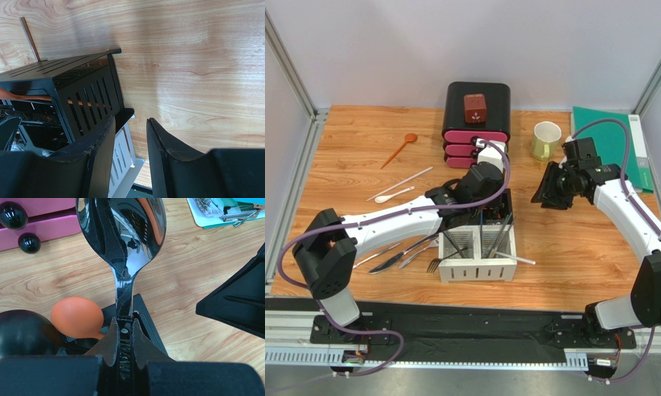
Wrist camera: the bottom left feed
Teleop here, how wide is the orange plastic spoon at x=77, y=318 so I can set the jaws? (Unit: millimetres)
42

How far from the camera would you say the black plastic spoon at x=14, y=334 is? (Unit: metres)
0.126

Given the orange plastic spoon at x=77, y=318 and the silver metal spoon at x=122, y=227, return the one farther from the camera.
orange plastic spoon

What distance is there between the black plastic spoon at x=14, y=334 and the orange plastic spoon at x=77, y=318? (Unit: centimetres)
4.3

